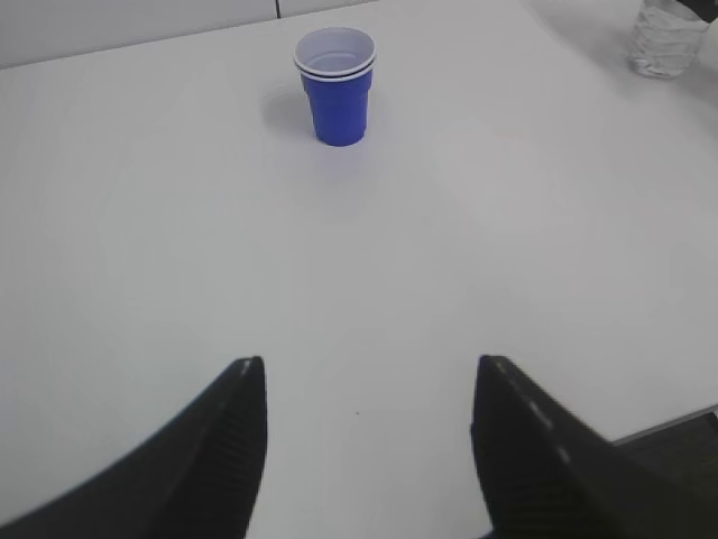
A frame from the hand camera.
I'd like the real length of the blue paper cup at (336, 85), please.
It's about 10.6 centimetres long.

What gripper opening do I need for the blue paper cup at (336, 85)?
The blue paper cup at (336, 85): about 5.9 centimetres.

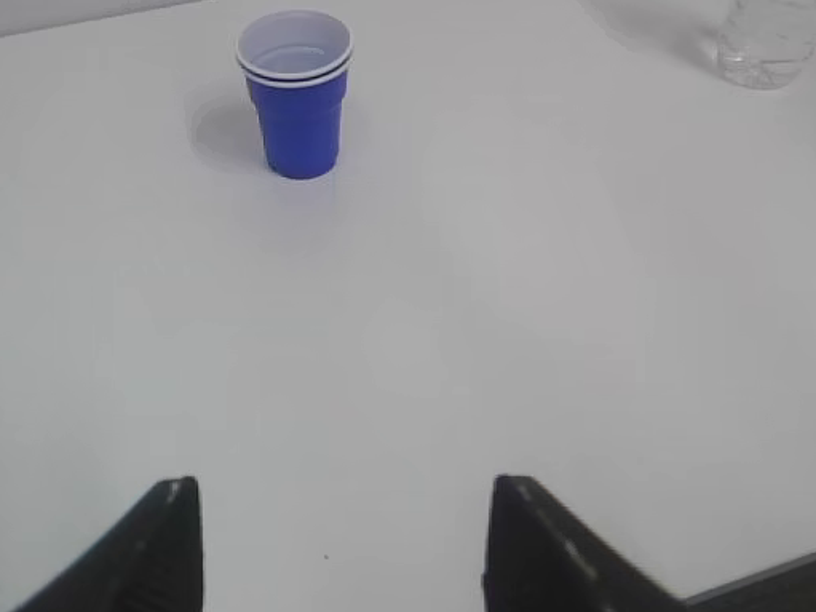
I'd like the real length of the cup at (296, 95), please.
It's about 10.6 centimetres long.

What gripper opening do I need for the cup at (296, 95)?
The cup at (296, 95): about 6.0 centimetres.

